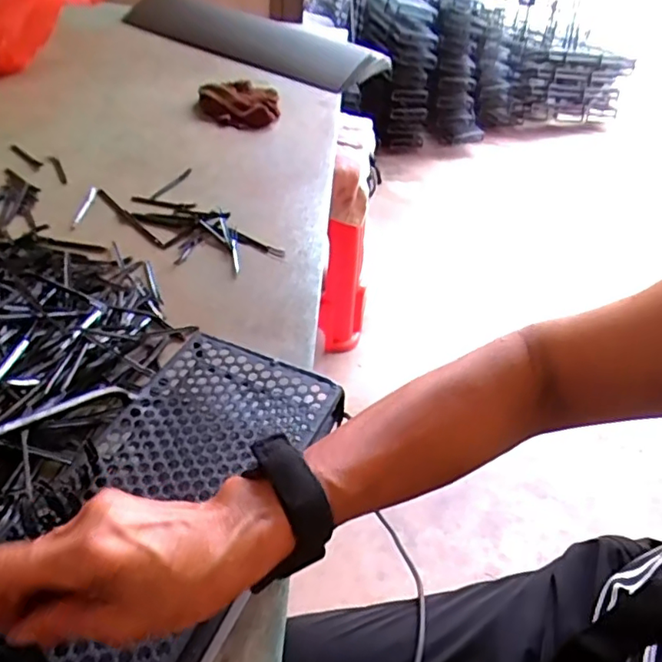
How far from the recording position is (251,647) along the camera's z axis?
0.408m

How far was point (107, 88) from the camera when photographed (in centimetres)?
95.1

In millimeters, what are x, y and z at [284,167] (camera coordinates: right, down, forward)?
(-70, -246, 860)

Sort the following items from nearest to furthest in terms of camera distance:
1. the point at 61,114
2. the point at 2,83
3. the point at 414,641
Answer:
the point at 414,641 < the point at 61,114 < the point at 2,83

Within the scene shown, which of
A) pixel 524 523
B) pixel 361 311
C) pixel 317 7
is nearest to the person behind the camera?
pixel 524 523

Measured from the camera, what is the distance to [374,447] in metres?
0.326

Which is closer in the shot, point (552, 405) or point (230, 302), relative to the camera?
point (552, 405)

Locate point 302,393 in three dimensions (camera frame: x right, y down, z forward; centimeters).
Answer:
(-2.4, 5.1, 46.9)

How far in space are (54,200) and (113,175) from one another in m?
0.087

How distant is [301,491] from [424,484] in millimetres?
84

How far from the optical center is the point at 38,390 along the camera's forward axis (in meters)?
0.504

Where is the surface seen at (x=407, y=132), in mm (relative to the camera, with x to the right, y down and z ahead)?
(246, -640, 1852)

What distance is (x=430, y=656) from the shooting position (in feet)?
1.439

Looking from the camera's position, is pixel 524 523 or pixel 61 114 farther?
pixel 524 523

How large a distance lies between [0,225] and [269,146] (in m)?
0.403

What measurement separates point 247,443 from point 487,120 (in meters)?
1.893

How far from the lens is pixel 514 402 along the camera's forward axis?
34.1 centimetres

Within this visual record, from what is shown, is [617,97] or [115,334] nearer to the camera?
[115,334]

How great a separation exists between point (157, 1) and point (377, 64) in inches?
18.78

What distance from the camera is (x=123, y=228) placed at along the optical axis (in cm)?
74.4

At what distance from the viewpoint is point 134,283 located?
0.662 meters

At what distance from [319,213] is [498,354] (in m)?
0.521

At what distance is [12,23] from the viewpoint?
1.004 meters
